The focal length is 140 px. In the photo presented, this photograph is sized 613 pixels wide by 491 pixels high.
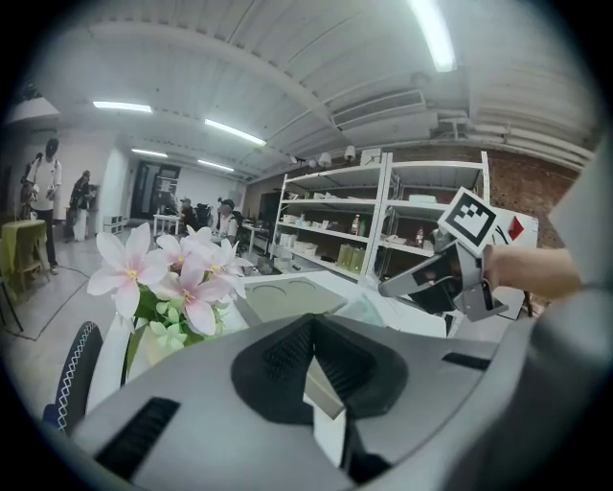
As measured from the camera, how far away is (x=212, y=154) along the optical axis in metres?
3.78

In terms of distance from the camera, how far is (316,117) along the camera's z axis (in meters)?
2.00

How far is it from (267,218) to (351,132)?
2.63 m

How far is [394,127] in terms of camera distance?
146.1cm

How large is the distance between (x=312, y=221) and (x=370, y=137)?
1.84 m

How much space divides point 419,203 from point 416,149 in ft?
4.20

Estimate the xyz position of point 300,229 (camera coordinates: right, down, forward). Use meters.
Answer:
(-0.198, -0.349, 3.216)

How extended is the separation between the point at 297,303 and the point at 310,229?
186.8 centimetres

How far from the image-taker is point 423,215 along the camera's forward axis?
4.589ft

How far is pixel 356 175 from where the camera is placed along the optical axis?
1.79 m

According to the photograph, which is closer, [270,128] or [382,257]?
[382,257]

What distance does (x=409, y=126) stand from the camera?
4.392 ft

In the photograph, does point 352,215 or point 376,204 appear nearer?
point 376,204

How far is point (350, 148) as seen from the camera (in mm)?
1754

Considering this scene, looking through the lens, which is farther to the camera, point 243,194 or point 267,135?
point 243,194

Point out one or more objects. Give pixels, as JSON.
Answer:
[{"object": "package", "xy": [369, 308]}]

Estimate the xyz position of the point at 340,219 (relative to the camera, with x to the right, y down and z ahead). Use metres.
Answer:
(0.554, -0.463, 2.511)

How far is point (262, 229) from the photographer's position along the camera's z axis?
384.8 centimetres
